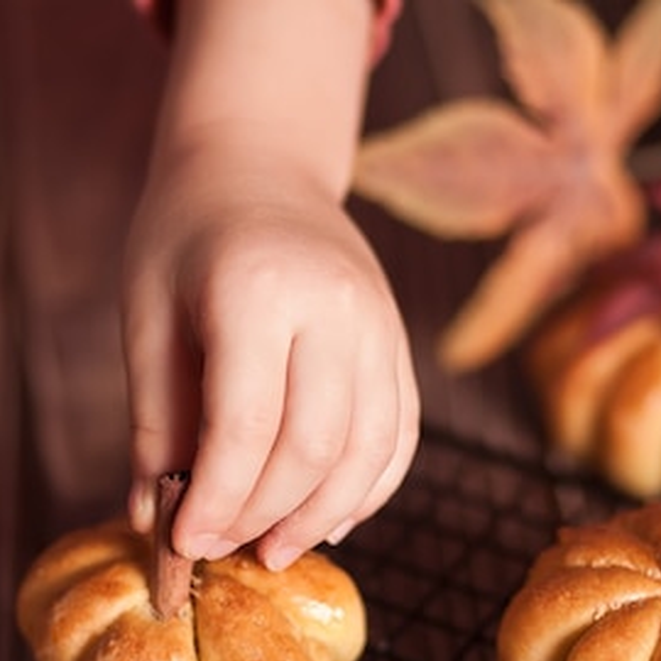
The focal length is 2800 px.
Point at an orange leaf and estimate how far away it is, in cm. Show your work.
Pixel: (459, 170)
Endpoints: (356, 175), (554, 165)
Size in the image = sqrt((554 - 356)^2 + (175 - 165)^2) = 198 px
True size: about 5.2 cm
Depth = focal length * true size / size in the image = 2800 * 5.2 / 198 = 73.5 cm
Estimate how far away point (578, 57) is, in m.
0.731
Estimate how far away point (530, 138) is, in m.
0.728
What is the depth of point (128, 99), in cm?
86.5
